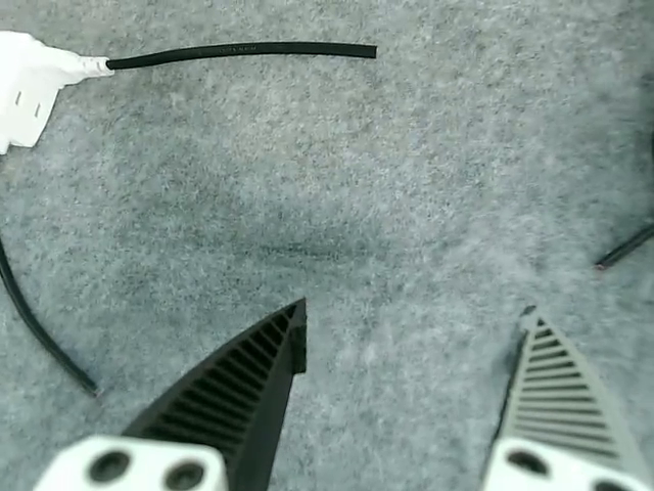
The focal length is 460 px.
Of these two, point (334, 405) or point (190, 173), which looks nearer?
point (334, 405)

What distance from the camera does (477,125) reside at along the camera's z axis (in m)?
0.188

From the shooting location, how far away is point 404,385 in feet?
0.564

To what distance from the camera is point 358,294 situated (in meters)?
0.184

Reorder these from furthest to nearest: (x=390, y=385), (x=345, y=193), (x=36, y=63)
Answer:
(x=36, y=63) → (x=345, y=193) → (x=390, y=385)

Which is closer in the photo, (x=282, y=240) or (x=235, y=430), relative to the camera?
(x=235, y=430)

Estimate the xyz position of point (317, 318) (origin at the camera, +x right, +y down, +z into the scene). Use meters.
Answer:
(-0.003, 0.029, 0.185)

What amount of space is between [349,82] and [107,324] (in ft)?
0.496

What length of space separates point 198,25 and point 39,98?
86 mm

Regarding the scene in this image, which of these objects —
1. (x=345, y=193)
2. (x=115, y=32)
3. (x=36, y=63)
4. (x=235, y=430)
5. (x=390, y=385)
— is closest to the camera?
(x=235, y=430)

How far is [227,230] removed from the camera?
0.661 feet

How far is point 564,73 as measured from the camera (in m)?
0.186

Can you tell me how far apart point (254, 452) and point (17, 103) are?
212 mm

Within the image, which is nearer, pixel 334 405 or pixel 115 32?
pixel 334 405

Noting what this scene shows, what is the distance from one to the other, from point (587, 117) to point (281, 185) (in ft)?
0.409

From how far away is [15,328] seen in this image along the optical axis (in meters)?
0.213

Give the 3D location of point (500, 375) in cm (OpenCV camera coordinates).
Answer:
(6.2, 4.7, 16.6)

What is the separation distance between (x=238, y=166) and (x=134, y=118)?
6.2 centimetres

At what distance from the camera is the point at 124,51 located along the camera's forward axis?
0.234 m

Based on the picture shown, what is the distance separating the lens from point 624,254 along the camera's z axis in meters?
0.165

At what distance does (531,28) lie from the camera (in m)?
0.193

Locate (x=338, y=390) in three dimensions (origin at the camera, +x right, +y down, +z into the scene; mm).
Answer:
(5, 55, 177)

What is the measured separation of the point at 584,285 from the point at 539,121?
6.6 cm
